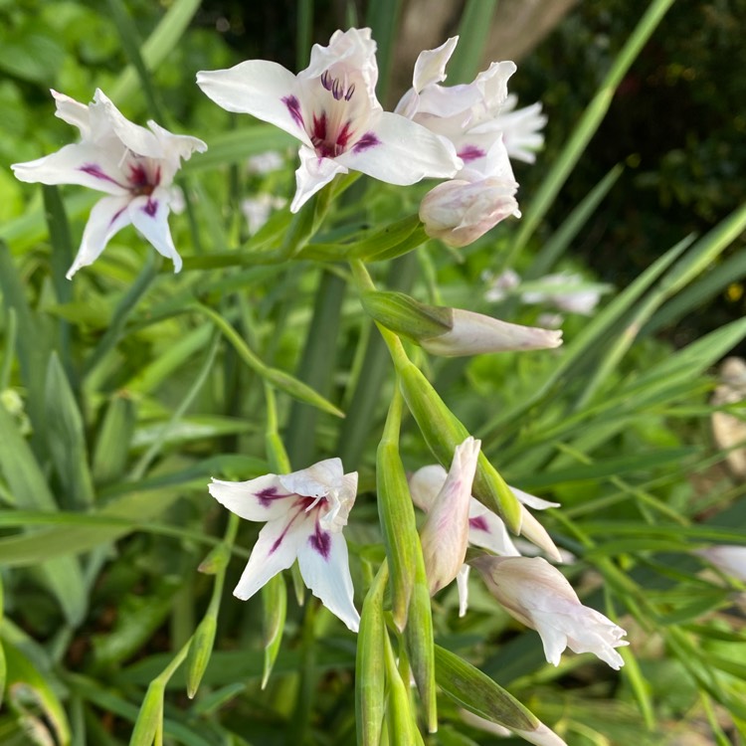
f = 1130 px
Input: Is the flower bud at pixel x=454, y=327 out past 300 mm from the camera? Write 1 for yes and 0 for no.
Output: 0
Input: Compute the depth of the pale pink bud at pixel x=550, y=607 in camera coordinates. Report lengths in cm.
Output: Approx. 23.1 cm
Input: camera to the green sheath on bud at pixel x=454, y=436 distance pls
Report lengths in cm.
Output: Approx. 22.7 cm
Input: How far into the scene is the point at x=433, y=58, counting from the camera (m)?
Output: Approx. 0.235 m
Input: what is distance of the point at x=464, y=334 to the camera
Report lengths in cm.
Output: Approx. 22.9 cm
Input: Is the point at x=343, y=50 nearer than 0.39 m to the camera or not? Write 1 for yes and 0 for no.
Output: 1
